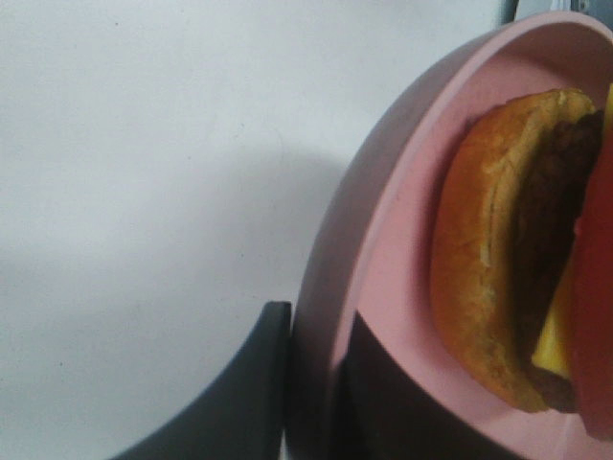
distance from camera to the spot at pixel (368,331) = 3.9 in.
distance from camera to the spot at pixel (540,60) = 5.9 in.
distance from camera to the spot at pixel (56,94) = 8.9 in.
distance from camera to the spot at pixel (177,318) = 10.9 in.
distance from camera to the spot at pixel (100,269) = 9.7 in.
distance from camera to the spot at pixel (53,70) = 8.8 in.
